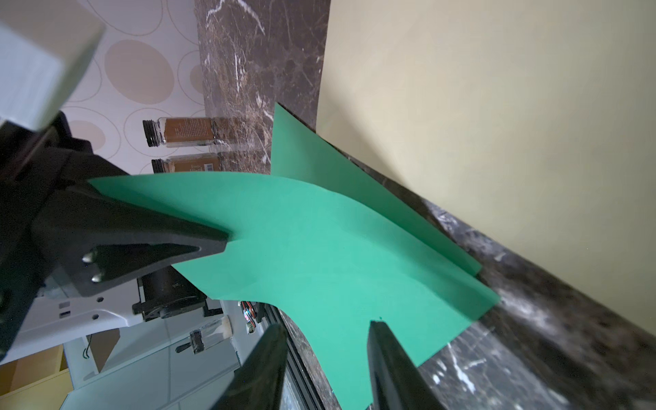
How should I move, left or right, to get my gripper in line with the pale cream-yellow paper at [493, 101]? right
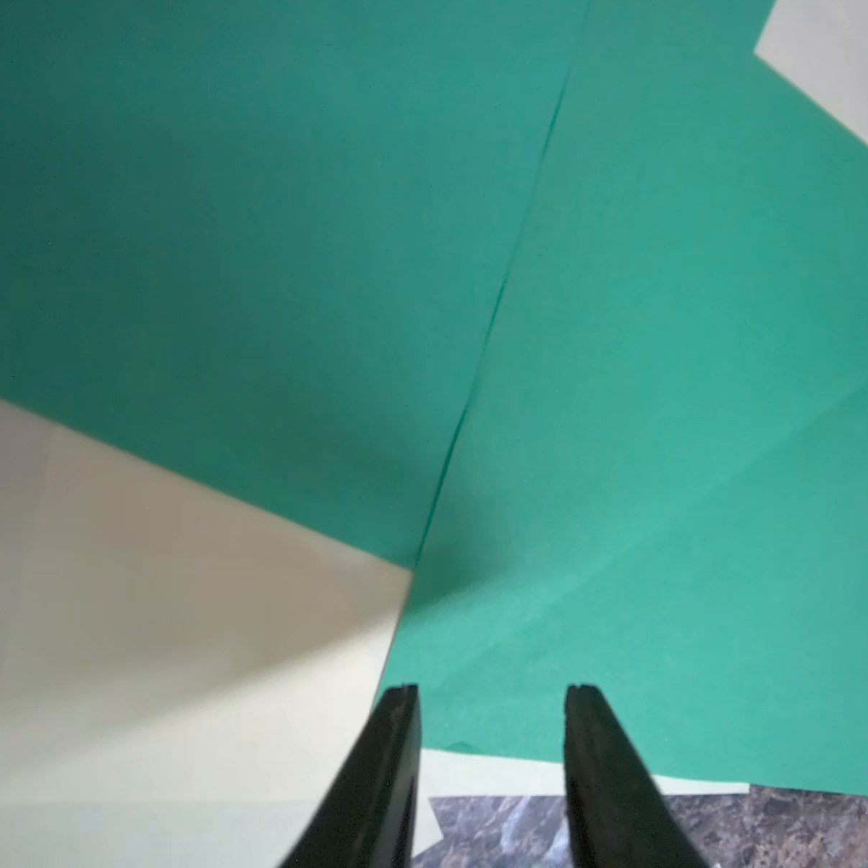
How should I move, left or right, to get my gripper in line with the green sheet at [710, 453]? right
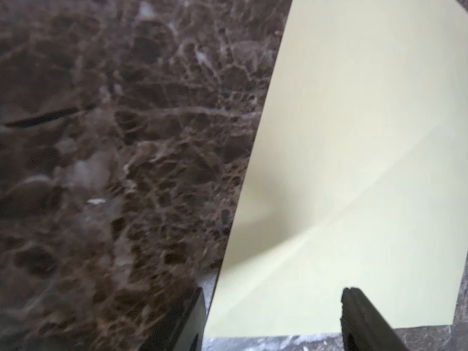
How should I move, left or right, to get my gripper in line with the paper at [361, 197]? right
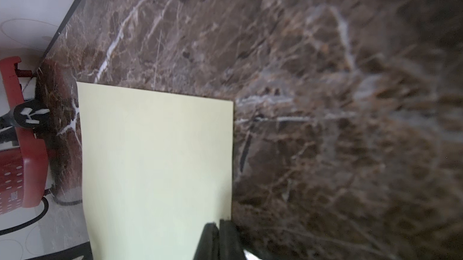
How should I move, left or right, to get my gripper in line with the paper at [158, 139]? left
